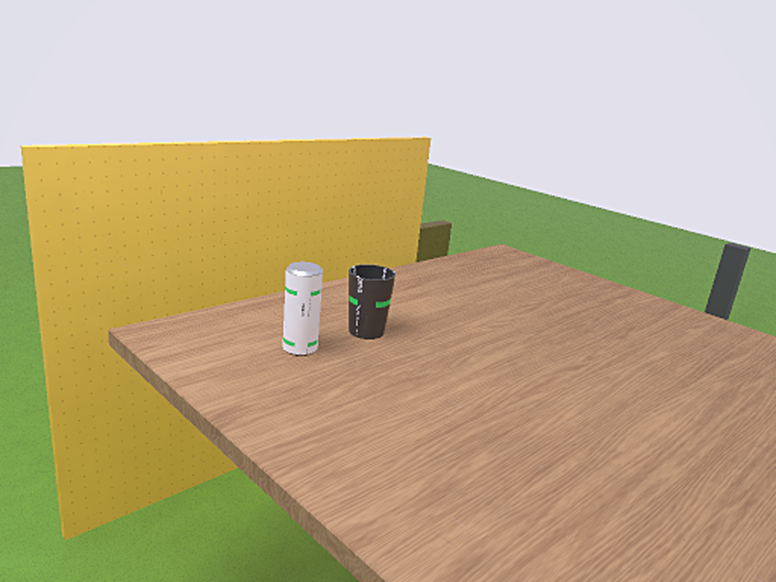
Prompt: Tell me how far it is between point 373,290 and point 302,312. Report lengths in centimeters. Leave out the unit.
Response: 12.7

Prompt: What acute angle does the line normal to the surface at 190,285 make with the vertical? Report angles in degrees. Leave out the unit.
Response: 90

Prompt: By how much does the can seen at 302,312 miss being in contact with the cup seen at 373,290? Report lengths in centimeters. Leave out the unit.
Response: 6.7

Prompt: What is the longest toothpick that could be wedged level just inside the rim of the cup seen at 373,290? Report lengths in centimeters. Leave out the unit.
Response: 7.0

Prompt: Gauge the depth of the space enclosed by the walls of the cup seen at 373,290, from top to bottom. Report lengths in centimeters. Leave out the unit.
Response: 10.0

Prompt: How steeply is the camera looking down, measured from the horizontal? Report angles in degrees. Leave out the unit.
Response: 21

